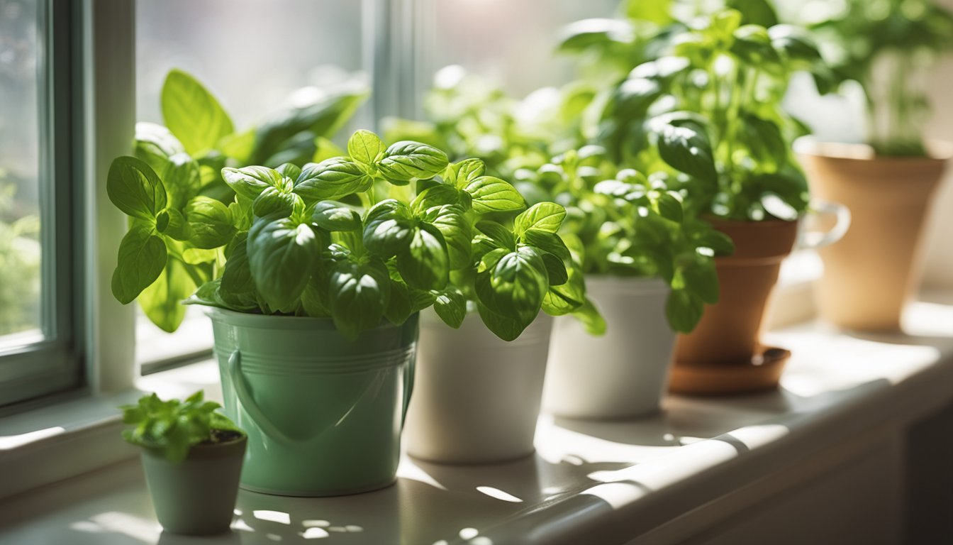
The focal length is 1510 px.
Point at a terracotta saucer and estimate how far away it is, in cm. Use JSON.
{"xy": [730, 374], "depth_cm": 120.6}
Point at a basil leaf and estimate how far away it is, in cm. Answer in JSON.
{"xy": [306, 121], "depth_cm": 109.6}
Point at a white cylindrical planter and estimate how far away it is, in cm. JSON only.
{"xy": [476, 390], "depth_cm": 101.0}
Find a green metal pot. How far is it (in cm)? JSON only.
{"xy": [315, 400], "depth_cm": 92.7}
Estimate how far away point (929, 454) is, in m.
1.540
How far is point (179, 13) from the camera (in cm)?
118.0
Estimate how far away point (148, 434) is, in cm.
87.1
